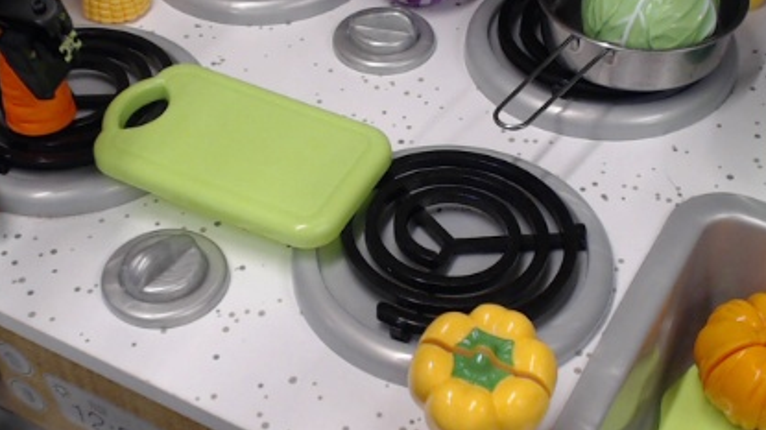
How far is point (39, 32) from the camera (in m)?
0.443
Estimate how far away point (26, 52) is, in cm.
44.1
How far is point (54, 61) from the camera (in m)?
0.476
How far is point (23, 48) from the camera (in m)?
0.438
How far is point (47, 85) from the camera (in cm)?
46.7
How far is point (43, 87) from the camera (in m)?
0.468
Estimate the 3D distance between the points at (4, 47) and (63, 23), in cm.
2.6
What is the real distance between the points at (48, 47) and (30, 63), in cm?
1.0
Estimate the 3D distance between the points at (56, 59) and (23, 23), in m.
0.039
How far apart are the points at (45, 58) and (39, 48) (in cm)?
0.7
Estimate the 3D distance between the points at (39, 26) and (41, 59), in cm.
1.6
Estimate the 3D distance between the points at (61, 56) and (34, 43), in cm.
1.2
